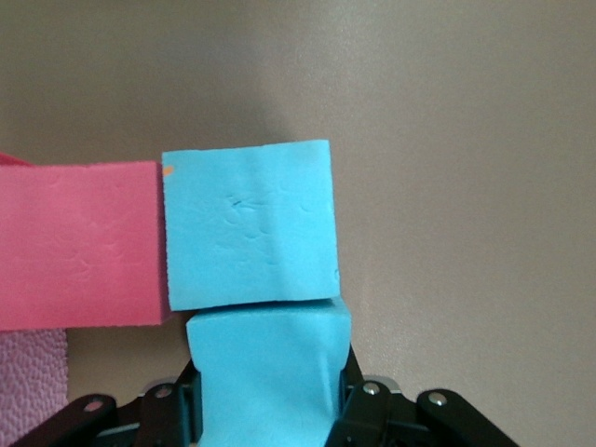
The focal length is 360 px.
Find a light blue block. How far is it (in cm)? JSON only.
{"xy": [251, 219], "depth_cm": 13.0}
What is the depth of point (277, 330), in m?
0.124
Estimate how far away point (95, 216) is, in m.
0.126
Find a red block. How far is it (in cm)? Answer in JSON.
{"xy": [84, 233], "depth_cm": 12.6}
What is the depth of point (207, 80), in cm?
19.3
